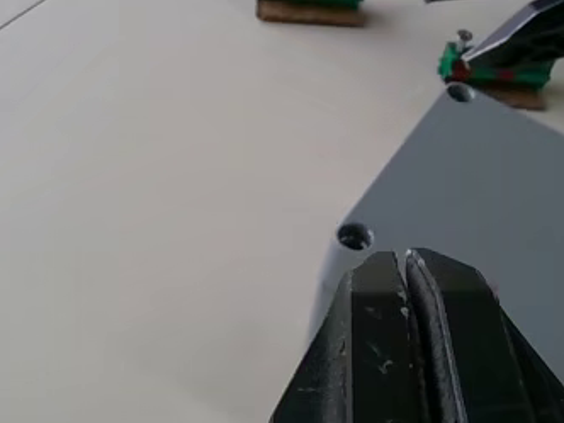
Input: Not the pixel distance, the real one: how far is the lid at pixel (541,243) from point (14,56)? Roughly is fine.
Output: Best guess: 20cm.
Input: point (372,357) further than 4.7cm from cam
Output: Yep
Input: Relative to the camera, is point (423,150) nearer than point (525,102)?
Output: Yep
Input: Tell me if the lid at pixel (541,243) is beyond 37cm from the camera.
Output: Nope
Input: What's the length of the vector from point (423,150) to point (549,145)? Roughly is fine.
Output: About 4cm apart.
Input: Identify the one closer to the camera: point (473,163) or point (104,24).
Output: Point (473,163) is closer to the camera.
